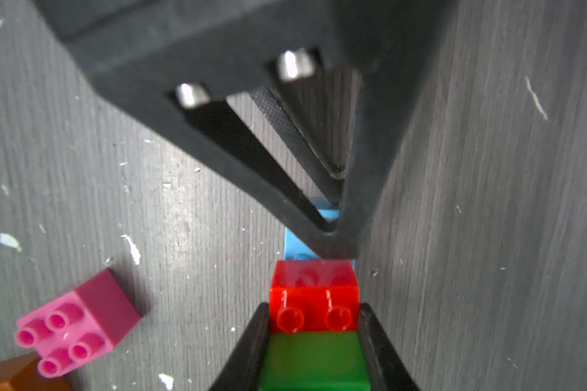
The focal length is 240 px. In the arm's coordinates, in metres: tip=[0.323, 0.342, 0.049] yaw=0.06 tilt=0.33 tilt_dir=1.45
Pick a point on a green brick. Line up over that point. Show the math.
Green brick: pixel (314, 359)
Where the gripper would land: (325, 314)
Error right in the image ≈ -0.005 m
Error up in the image ≈ 0.002 m
Image right, in the arm's axes = (cos(yaw), sin(yaw)) = (cos(0.06), sin(0.06)) = (0.998, 0.060)
Image up, in the arm's axes = (-sin(yaw), cos(yaw)) = (-0.060, 0.998)
Move = error right × image right + error up × image up = -0.005 × (0.998, 0.060) + 0.002 × (-0.060, 0.998) = (-0.005, 0.002) m
New position = tip + move = (0.323, 0.342) + (-0.005, 0.002) = (0.318, 0.344) m
Length of the move = √((-0.005)² + 0.002²) = 0.005 m
Lined up already (within 0.02 m)? 0.005 < 0.02, so yes
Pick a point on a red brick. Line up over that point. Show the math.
Red brick: pixel (314, 287)
Where the gripper would land: (325, 314)
Error right in the image ≈ -0.005 m
Error up in the image ≈ 0.017 m
Image right, in the arm's axes = (cos(yaw), sin(yaw)) = (cos(0.06), sin(0.06)) = (0.998, 0.060)
Image up, in the arm's axes = (-sin(yaw), cos(yaw)) = (-0.060, 0.998)
Move = error right × image right + error up × image up = -0.005 × (0.998, 0.060) + 0.017 × (-0.060, 0.998) = (-0.006, 0.017) m
New position = tip + move = (0.323, 0.342) + (-0.006, 0.017) = (0.317, 0.359) m
Length of the move = √((-0.006)² + 0.017²) = 0.018 m
Lined up already (within 0.02 m)? 0.018 < 0.02, so yes
